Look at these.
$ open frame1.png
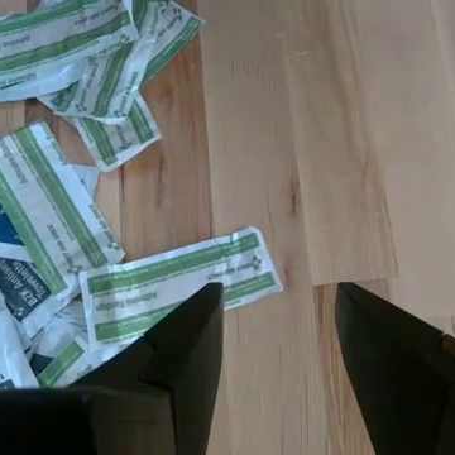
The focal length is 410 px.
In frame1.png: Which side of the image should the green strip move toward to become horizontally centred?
right
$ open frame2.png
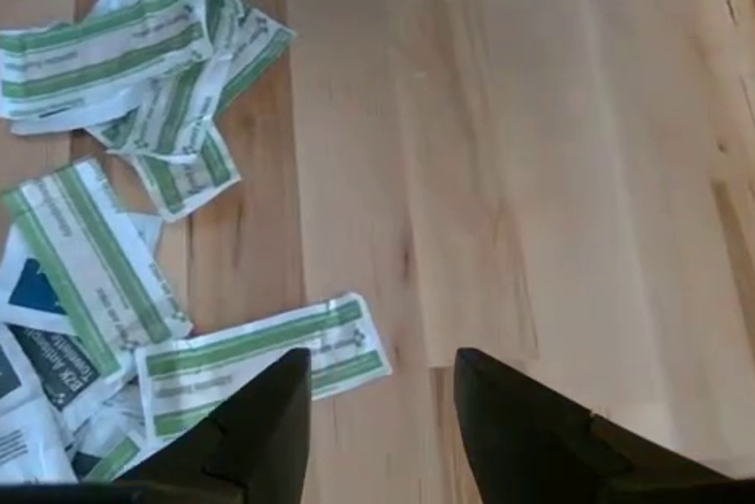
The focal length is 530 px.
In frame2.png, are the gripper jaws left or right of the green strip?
right
